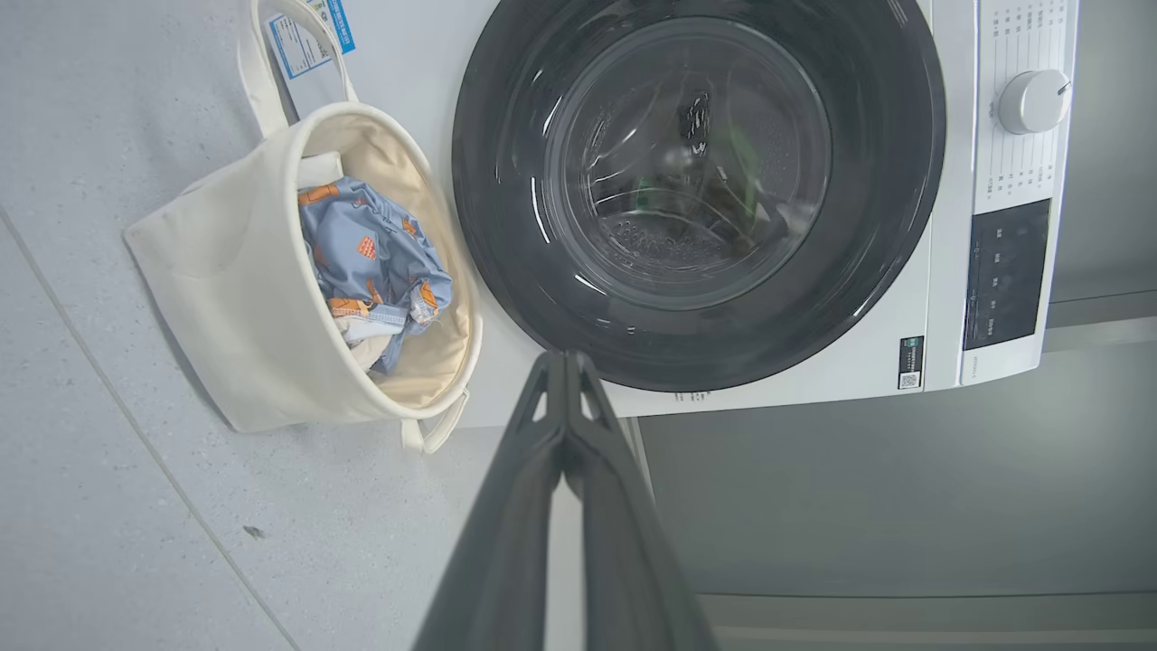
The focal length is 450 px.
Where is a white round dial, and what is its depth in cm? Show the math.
Pixel: (1034, 98)
Opposite edges: (1034, 70), (1034, 132)
Apparent span = 132 − 70 = 62 px
Actual span ≈ 5.1 cm
Depth = focal length × actual span ÷ apparent span = 450 × 5.1 ÷ 62 = 37.0 cm
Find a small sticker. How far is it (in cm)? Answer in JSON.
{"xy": [914, 342], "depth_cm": 47.1}
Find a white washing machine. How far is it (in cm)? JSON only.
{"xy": [753, 177], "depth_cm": 47.3}
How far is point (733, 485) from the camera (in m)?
1.738
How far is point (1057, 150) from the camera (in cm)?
37.8
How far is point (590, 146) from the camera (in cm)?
50.5
